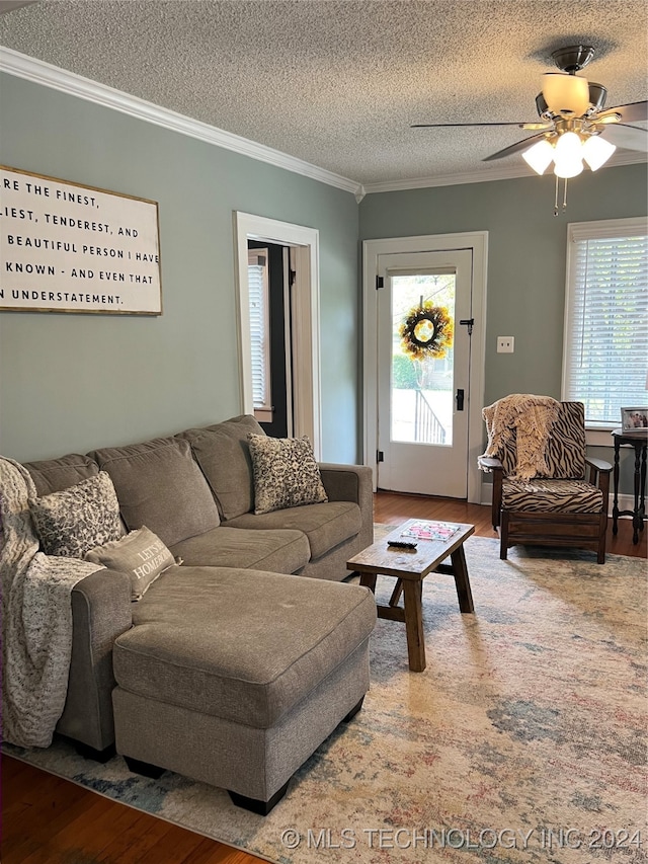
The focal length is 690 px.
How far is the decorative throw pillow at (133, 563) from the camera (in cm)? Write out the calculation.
Opposite edges: (95, 547), (142, 597)
True size ≈ 25.6 cm
Size in pixels = √((142 − 95)² + (597 − 547)²) = 69 px
Depth = focal length × true size ÷ size in pixels = 690 × 25.6 ÷ 69 = 256.0 cm
